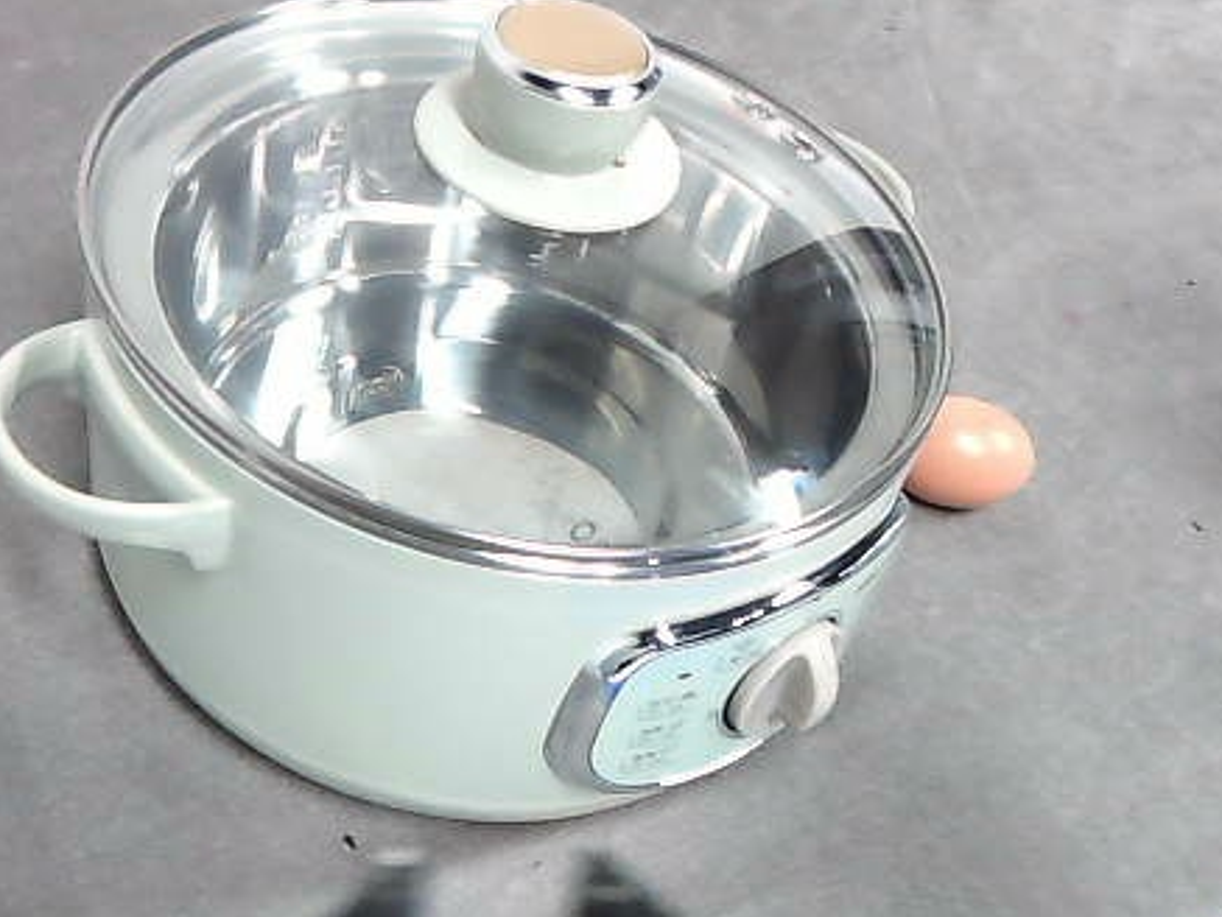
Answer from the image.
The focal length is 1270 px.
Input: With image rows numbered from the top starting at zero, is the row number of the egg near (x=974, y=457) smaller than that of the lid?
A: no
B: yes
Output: A
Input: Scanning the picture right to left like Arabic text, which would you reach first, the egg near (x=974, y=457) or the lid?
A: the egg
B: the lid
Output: A
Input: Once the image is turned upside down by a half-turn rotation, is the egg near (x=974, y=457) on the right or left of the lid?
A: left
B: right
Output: A
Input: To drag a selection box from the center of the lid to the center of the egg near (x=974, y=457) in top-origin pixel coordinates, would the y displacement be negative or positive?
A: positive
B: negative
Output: A
